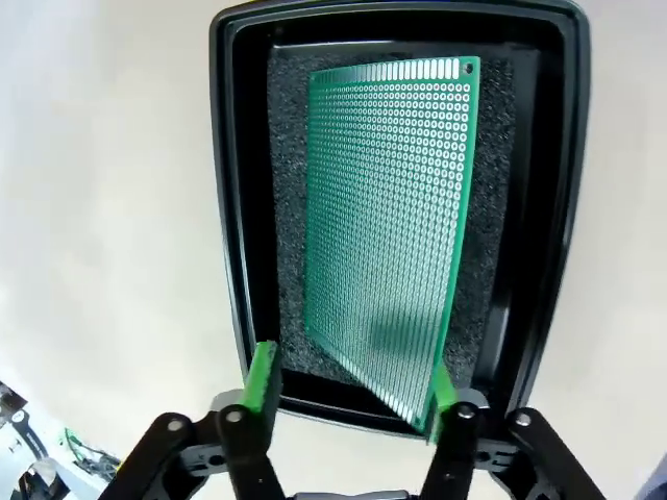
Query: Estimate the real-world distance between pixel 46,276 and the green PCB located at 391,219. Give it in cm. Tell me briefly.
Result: My estimate is 31.7 centimetres.
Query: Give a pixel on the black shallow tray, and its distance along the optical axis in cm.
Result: 238,208, 15.4 centimetres
